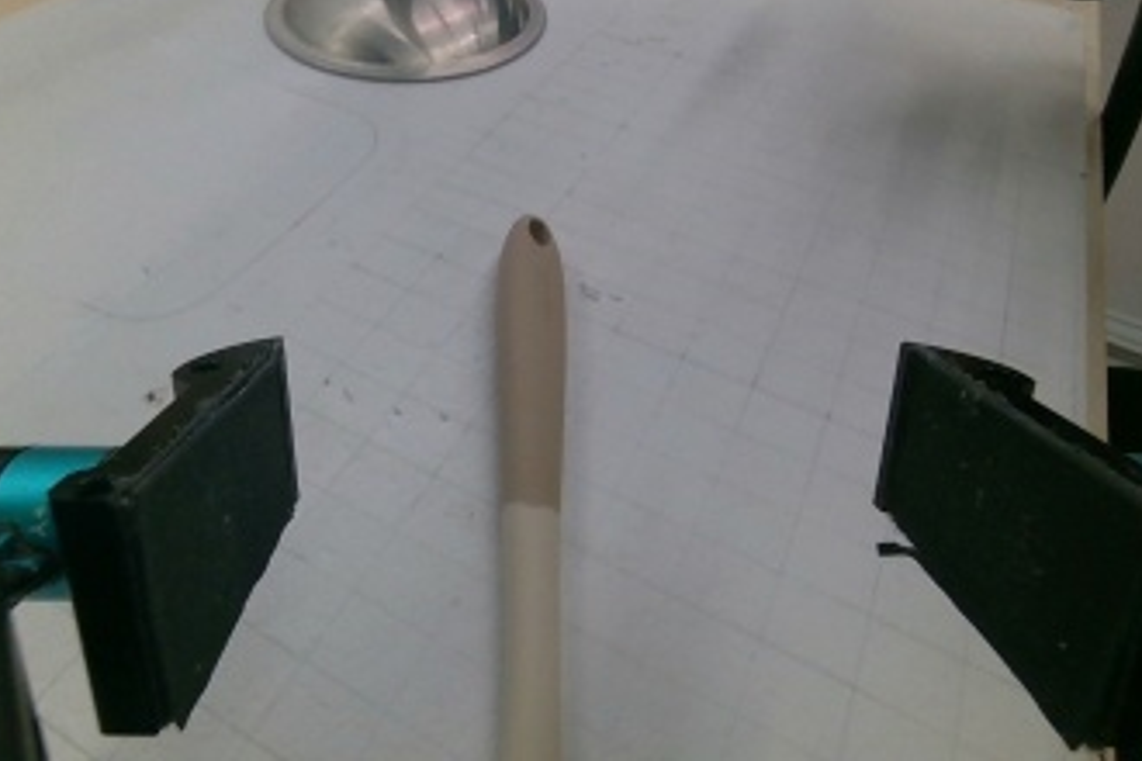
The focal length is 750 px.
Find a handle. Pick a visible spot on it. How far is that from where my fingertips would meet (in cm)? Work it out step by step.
Where the fingertips would meet: at (576, 395), depth ~ 11.4 cm
Handle: at (531, 271), depth ~ 25.4 cm
Ahead = object depth - fingertip depth = 25.4 - 11.4 = 14.0 cm
Right of the fingertips ~ -0.3 cm
Down from the fingertips ~ -3.2 cm
Total distance = sqrt(ahead**2 + right**2 + down**2) = sqrt(14.0**2 + (-0.3)**2 + (-3.2)**2) = 14.4 cm
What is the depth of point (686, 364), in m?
0.248
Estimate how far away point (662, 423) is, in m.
0.232
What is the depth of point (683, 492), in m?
0.216
